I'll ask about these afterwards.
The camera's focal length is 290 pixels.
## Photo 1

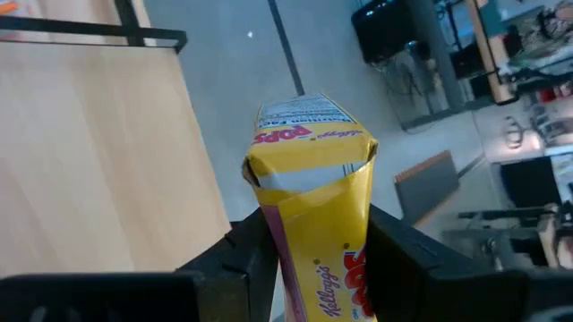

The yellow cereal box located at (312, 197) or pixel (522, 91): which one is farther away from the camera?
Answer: Pixel (522, 91), by depth.
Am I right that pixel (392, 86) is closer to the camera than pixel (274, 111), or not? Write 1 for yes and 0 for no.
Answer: 0
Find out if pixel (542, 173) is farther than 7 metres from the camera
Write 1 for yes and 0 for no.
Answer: 0
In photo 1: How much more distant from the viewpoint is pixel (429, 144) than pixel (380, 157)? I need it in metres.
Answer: The gap is 0.66 metres.
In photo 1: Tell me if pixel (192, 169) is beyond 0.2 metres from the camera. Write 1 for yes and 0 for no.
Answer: 1
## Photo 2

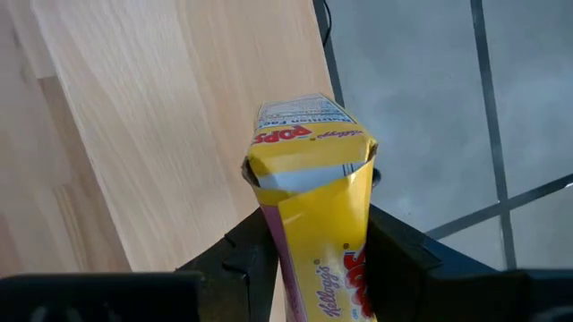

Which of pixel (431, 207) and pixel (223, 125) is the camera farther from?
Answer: pixel (431, 207)
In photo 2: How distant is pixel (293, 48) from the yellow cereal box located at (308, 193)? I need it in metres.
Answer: It comes to 0.20 metres.
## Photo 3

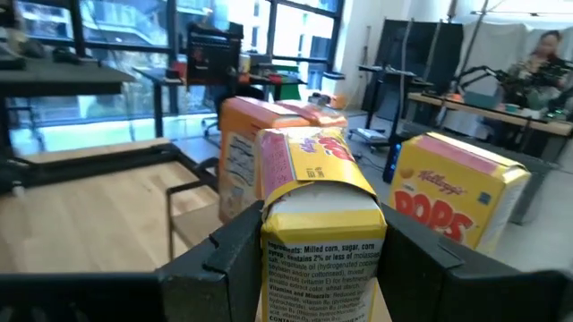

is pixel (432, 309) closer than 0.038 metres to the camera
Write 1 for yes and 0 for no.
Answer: 0
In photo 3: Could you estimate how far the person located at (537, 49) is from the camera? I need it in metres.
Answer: Looks like 2.60 metres.
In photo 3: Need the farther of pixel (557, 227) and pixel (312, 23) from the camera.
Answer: Pixel (312, 23), I'd say.
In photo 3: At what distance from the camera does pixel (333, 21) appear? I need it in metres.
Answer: I'd say 4.82 metres.
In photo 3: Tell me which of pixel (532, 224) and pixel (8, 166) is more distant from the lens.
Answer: Pixel (532, 224) is farther.
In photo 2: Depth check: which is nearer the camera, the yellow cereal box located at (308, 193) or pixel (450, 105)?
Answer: The yellow cereal box located at (308, 193) is nearer the lens.
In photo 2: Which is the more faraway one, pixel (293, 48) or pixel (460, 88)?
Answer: Pixel (460, 88), it's more distant.
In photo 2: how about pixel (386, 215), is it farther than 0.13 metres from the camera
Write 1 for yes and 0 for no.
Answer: 0
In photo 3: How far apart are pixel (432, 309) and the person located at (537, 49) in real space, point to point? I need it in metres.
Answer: I'd say 3.51 metres.
